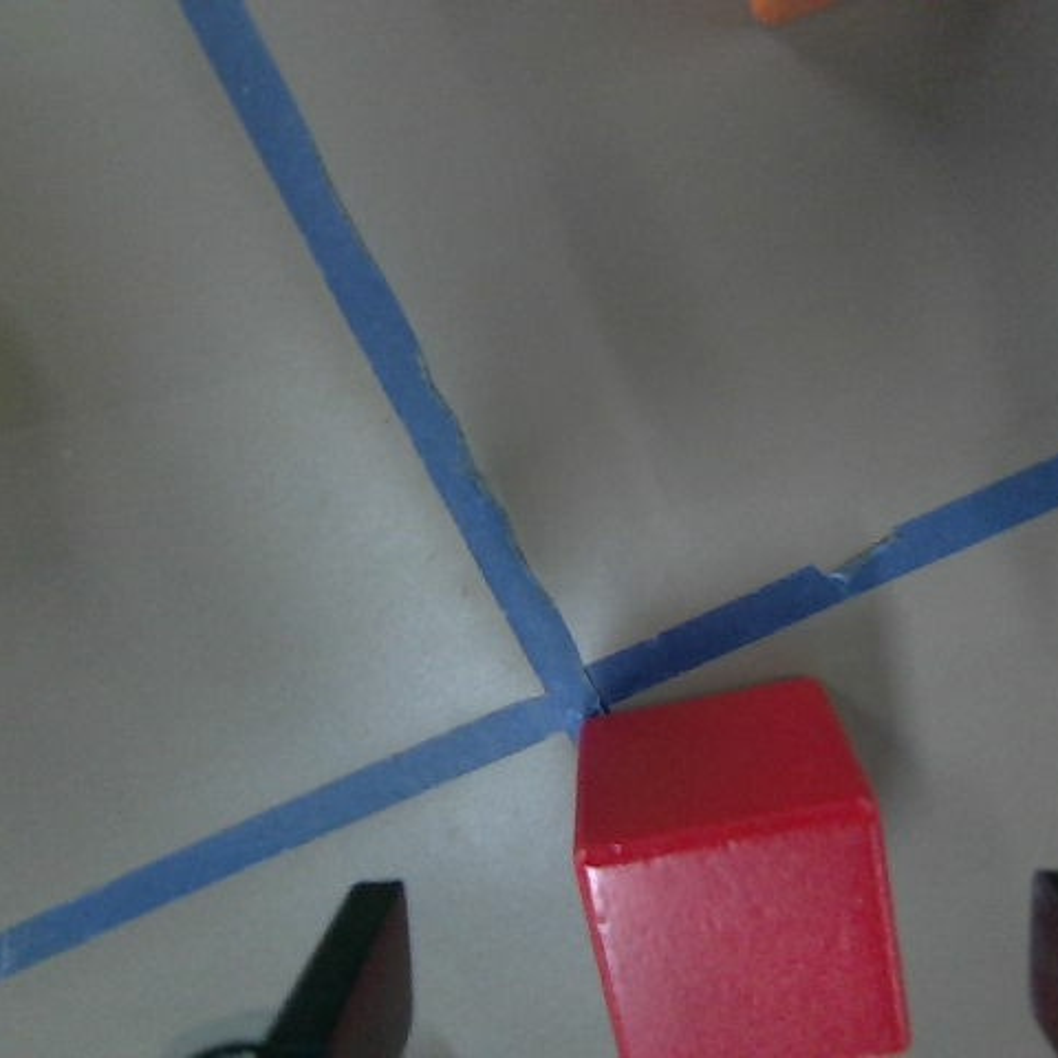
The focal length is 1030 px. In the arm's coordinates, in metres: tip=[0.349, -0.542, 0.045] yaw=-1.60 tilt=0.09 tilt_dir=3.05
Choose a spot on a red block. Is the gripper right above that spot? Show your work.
Red block: pixel (737, 891)
Spot straight below the gripper: (712, 896)
Gap right in the picture ≈ 0.003 m
Gap up in the picture ≈ 0.001 m
Picture right, in the arm's axes = (cos(yaw), sin(yaw)) = (cos(-1.60), sin(-1.60)) = (-0.029, -1.000)
Picture up, in the arm's axes = (-sin(yaw), cos(yaw)) = (1.000, -0.029)
Move = gap right × picture right + gap up × picture up = 0.003 × (-0.029, -1.000) + 0.001 × (1.000, -0.029) = (0.001, -0.003) m
Goal = tip + move = (0.349, -0.542) + (0.001, -0.003) = (0.350, -0.545) m
Distance to move = √(0.001² + (-0.003)²) = 0.003 m
Lined up (within 0.02 m)? 0.003 < 0.02, so yes
